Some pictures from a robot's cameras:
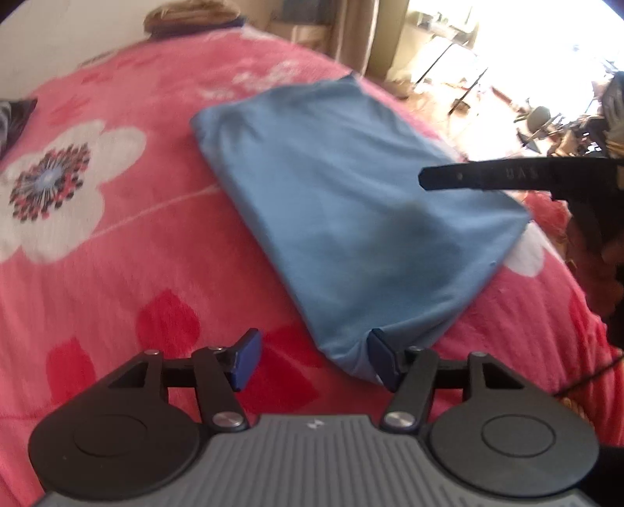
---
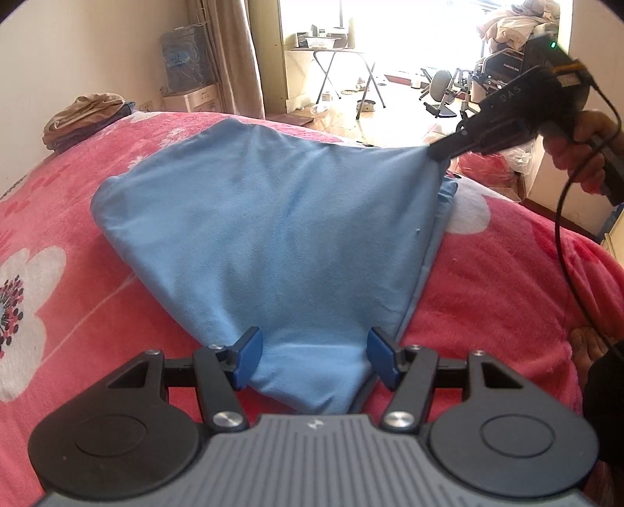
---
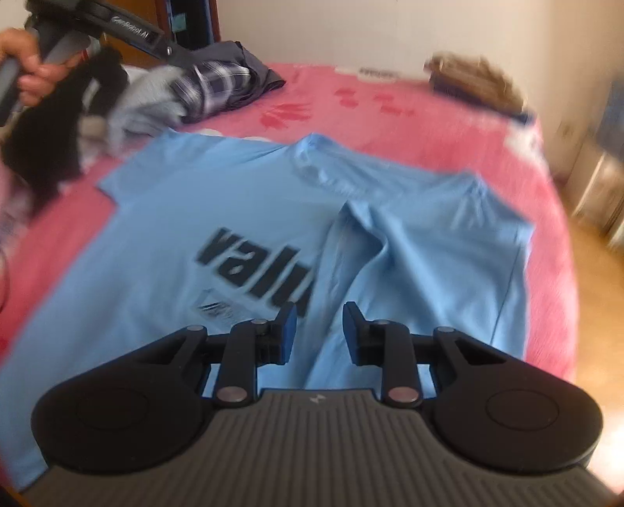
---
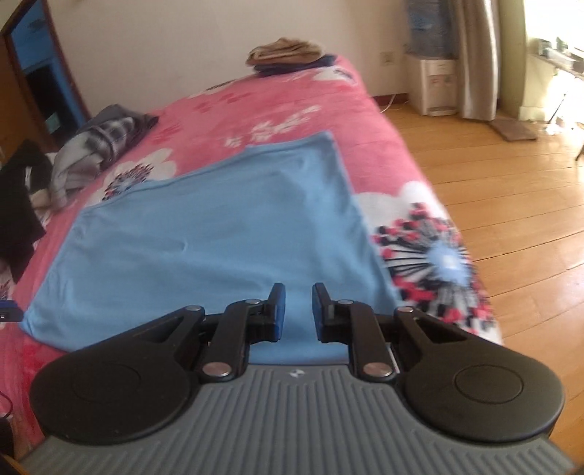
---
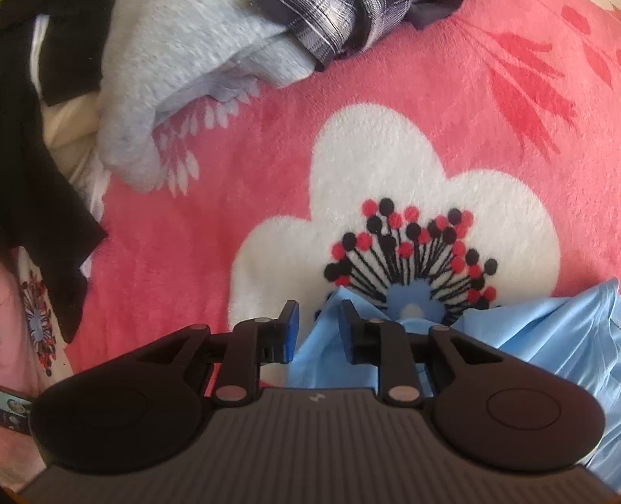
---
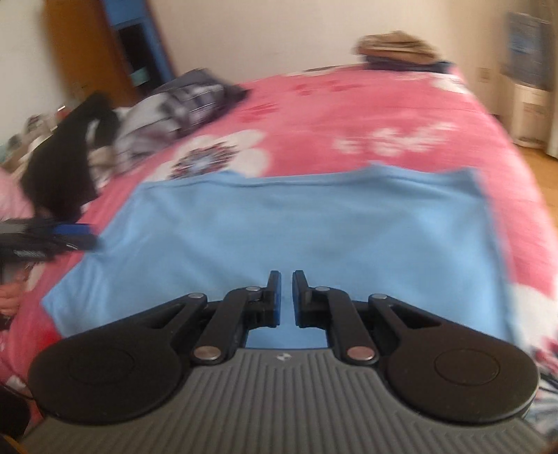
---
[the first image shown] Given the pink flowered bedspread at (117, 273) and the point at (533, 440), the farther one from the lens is the pink flowered bedspread at (117, 273).
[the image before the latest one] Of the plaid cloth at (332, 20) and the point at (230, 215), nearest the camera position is the plaid cloth at (332, 20).
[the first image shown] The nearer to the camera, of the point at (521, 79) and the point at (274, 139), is the point at (274, 139).
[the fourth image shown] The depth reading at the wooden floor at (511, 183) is 0.87 meters.
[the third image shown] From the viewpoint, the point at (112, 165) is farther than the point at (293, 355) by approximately 0.22 meters.
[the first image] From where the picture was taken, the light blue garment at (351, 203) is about 0.21 meters away.
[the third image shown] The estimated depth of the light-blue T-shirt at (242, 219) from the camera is 0.29 meters.
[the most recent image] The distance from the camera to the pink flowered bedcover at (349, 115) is 0.37 meters.
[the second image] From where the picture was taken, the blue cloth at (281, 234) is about 0.20 meters away.
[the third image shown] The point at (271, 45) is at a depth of 1.52 meters.
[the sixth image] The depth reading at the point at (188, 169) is 0.38 meters.
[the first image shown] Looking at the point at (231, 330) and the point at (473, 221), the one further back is the point at (473, 221).
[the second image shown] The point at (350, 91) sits 2.15 meters from the camera.
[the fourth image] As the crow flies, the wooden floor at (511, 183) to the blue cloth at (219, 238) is 1.16 meters.
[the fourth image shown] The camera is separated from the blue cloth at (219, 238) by 0.26 meters.
